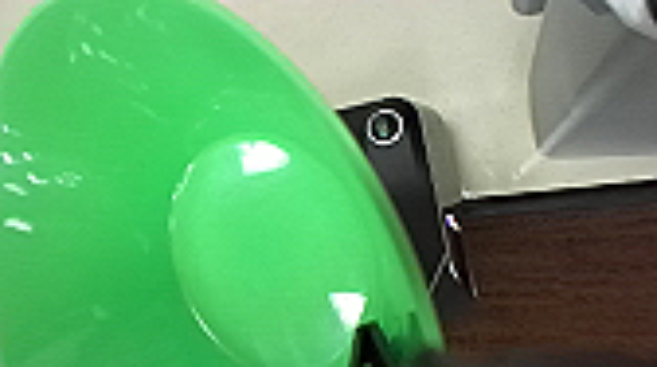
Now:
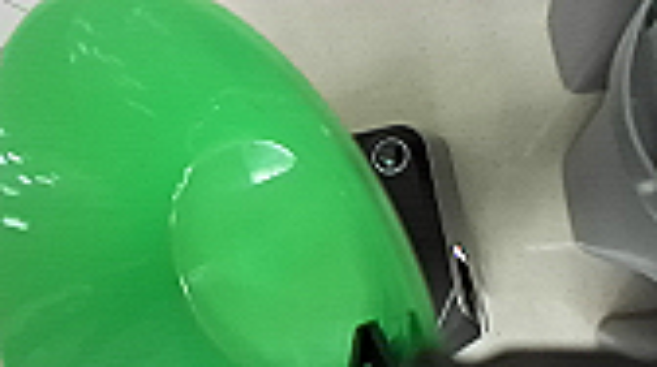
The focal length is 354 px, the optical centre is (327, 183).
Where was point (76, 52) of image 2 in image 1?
moved
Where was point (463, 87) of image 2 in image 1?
out of view
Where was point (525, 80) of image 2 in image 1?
out of view
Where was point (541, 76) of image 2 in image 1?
out of view
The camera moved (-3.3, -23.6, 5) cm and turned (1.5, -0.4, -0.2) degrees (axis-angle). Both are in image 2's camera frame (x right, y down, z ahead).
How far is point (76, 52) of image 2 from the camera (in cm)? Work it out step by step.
Same point in image 1: it moved, so can't triangulate
Depth: about 16.4 cm
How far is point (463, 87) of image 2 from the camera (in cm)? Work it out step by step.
Same point in image 1: out of view, so can't triangulate
Depth: about 82.6 cm
